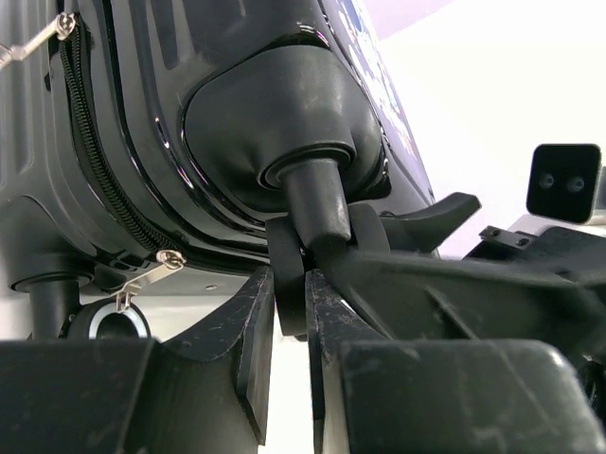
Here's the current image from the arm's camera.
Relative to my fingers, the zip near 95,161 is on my left.
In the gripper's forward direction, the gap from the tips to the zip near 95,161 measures 2.6 centimetres.
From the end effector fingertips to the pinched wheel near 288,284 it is 2.2 centimetres.
